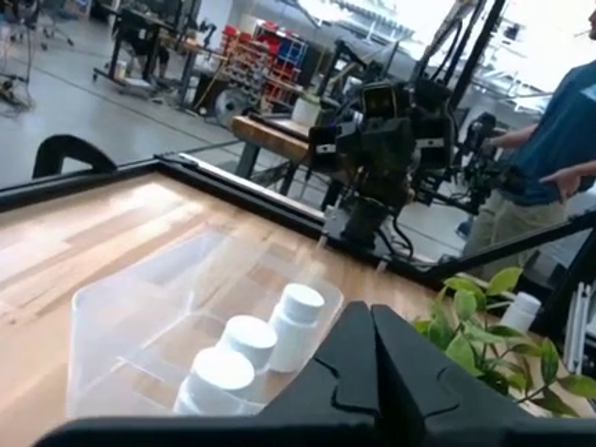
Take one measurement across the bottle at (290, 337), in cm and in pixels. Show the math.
Real size ≈ 7.8 cm
Opposite edges: (283, 371), (302, 285)
Size in pixels = √((302 - 283)² + (371 - 285)²) = 88 px
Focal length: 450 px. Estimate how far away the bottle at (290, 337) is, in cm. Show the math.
Distance = focal length × real size / size in pixels = 450 × 7.8 / 88 = 39.9 cm
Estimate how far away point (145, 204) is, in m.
0.621
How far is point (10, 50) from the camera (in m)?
4.034
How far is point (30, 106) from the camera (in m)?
3.392
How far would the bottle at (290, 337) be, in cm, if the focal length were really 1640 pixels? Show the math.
Distance = focal length × real size / size in pixels = 1640 × 7.8 / 88 = 145.4 cm
